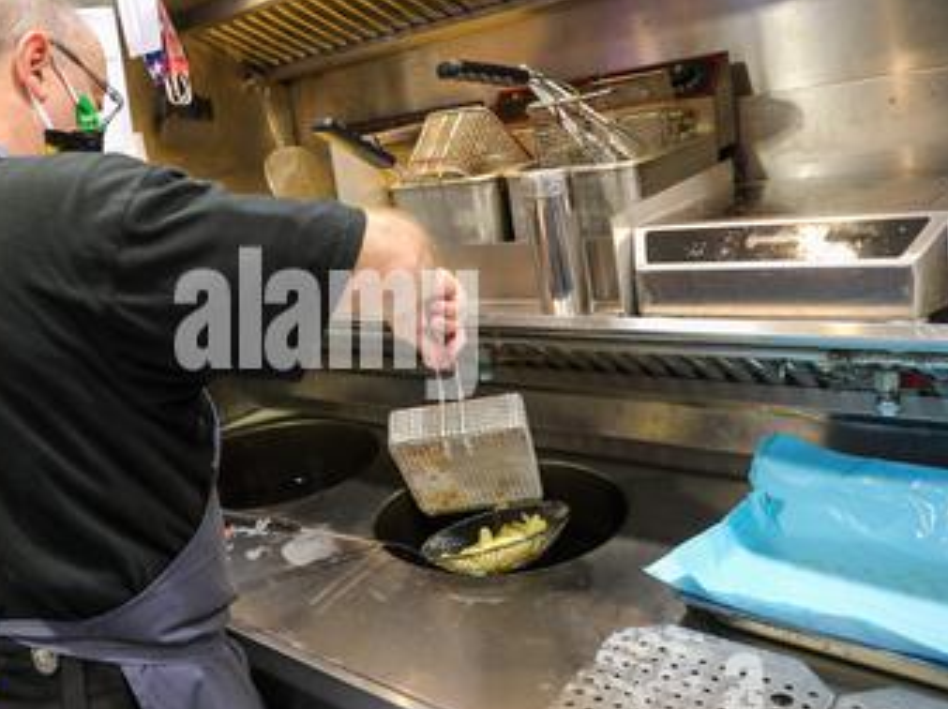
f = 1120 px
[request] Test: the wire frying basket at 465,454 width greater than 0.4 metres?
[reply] No
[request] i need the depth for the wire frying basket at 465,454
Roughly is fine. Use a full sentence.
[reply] The distance between the lens and the wire frying basket at 465,454 is 1.4 metres.
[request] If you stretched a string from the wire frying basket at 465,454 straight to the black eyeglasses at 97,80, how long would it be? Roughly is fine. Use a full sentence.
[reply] Between the wire frying basket at 465,454 and the black eyeglasses at 97,80, the distance is 0.6 metres.
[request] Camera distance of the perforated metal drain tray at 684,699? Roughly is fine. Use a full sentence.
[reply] By my estimate, the perforated metal drain tray at 684,699 is 1.1 metres from the camera.
